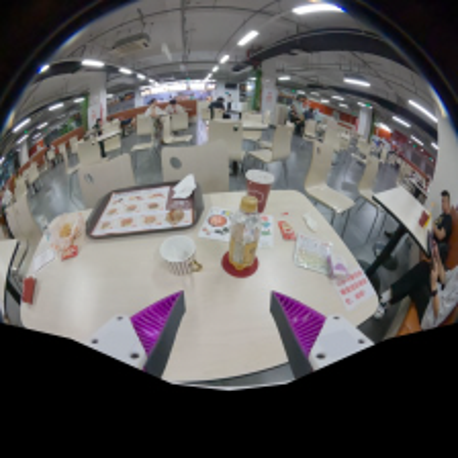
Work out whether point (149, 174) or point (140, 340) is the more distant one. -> Point (149, 174).
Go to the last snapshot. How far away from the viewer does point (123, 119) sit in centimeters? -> 479.4cm.
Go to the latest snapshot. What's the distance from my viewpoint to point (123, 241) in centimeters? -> 45.8cm.
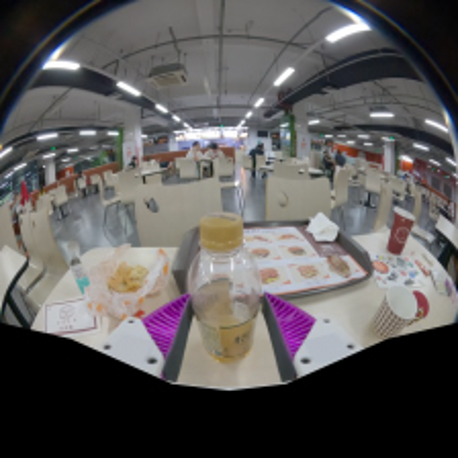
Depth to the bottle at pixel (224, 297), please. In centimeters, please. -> 10.6cm.
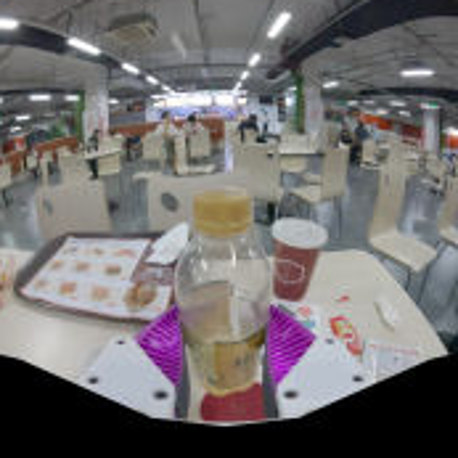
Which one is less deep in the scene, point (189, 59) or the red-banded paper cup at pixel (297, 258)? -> The red-banded paper cup at pixel (297, 258).
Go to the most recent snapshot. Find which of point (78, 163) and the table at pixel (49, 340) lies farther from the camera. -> Point (78, 163).
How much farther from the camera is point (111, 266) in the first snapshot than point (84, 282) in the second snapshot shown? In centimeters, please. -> 10.7cm.
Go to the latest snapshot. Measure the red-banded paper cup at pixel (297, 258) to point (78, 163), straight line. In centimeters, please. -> 237.5cm.
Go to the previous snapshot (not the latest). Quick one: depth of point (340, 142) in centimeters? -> 627.1cm.
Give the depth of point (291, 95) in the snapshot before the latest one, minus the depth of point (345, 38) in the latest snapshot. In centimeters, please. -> 139.9cm.
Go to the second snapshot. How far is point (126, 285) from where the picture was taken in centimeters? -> 25.6cm.
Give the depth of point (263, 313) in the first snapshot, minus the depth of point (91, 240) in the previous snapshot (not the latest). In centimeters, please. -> -191.3cm.
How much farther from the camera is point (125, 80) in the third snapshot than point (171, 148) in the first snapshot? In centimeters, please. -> 522.9cm.
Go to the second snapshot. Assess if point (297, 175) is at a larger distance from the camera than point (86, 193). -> No.
